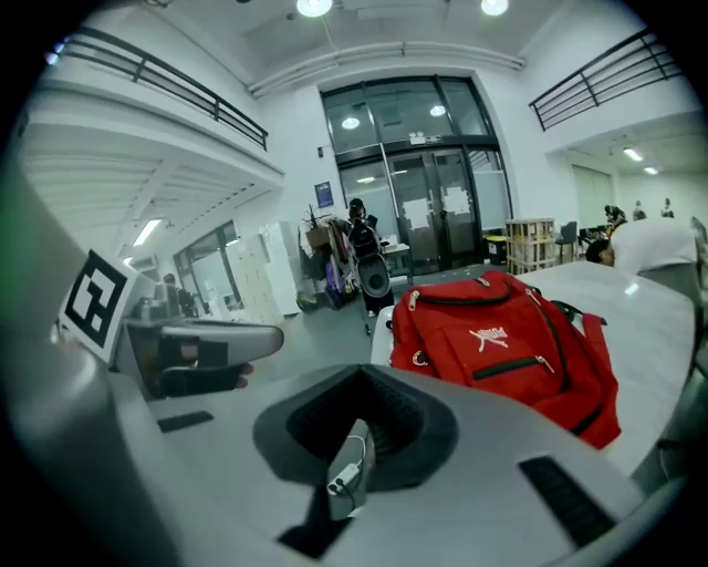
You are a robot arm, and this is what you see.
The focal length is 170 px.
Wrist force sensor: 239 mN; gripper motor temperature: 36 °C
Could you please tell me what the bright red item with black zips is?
It is a backpack.
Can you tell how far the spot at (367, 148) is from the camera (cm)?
~265 cm.
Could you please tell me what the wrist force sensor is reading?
The wrist force sensor is reading 239 mN.
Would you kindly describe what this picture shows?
A fisheye view past a grey gripper shows a red backpack on a white table in a bright, high-ceilinged room with tall glass doors and a few people in the background.
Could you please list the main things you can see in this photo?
I can see a red backpack, a white table, a grey gripper, a black-and-white square marker, glass doors, hanging clothes, a wooden crate and black railings.
